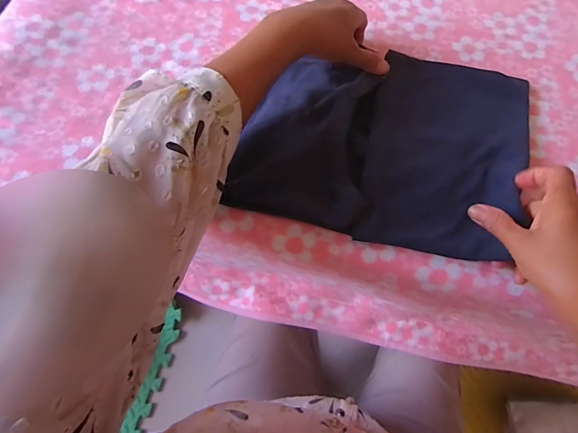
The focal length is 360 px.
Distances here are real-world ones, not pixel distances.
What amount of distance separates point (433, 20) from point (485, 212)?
307 mm

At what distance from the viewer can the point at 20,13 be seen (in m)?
0.504

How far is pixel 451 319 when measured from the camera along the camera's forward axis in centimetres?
50.2

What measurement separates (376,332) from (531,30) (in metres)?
0.484

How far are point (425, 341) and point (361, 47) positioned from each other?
425 millimetres

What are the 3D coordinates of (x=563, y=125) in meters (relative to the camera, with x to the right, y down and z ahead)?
(0.329, -0.109, 0.397)

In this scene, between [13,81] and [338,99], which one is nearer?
[338,99]

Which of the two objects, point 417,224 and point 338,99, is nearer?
point 417,224

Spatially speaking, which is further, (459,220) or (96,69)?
(96,69)

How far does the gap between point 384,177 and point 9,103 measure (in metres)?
0.431

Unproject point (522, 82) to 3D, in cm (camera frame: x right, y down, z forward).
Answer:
(28.7, -16.5, 41.1)

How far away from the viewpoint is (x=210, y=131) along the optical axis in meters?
0.290

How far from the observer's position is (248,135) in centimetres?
37.8

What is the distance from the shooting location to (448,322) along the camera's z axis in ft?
1.669

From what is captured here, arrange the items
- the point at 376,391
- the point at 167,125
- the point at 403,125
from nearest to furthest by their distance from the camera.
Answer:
the point at 167,125 < the point at 403,125 < the point at 376,391

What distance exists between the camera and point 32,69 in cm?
46.5

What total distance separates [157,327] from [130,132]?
0.144 metres

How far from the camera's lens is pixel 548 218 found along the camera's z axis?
270 millimetres

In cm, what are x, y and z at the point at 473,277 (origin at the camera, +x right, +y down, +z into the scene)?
(17.9, 6.0, 33.0)

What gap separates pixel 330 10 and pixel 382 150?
14.8cm

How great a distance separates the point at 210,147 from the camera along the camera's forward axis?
0.292 meters

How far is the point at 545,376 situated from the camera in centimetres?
53.6

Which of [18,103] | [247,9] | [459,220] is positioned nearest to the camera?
[459,220]
